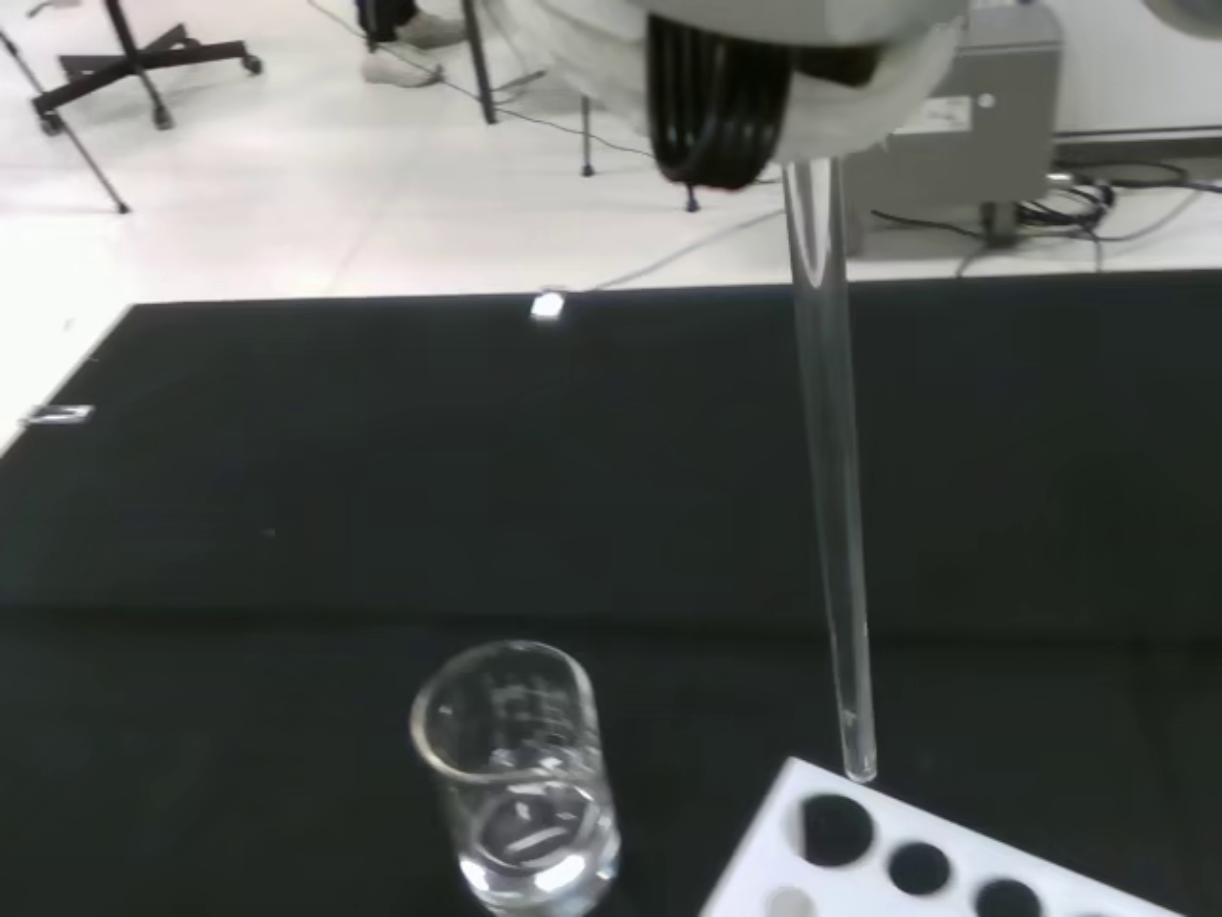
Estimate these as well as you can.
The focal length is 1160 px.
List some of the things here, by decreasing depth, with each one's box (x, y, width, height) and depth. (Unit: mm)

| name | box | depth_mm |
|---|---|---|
| black office chair | [32, 0, 231, 136] | 3527 |
| gray metal box | [844, 6, 218, 206] | 2246 |
| glass beaker | [411, 642, 210, 275] | 487 |

